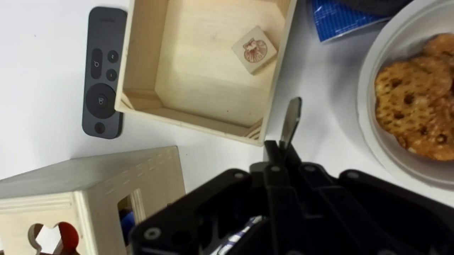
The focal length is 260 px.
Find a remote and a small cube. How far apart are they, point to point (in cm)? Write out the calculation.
Remote: at (101, 119), depth ≈ 29.0 cm
Small cube: at (254, 50), depth ≈ 22.5 cm
Offset across the image ≈ 17.4 cm
Depth offset = 29.0 − 22.5 = 6.5 cm
Straight-line distance = √(offset across the image² + depth offset²) = √(17.4² + 6.5²) = 18.6 cm
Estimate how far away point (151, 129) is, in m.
0.288
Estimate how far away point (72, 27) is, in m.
0.289
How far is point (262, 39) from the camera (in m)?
0.223
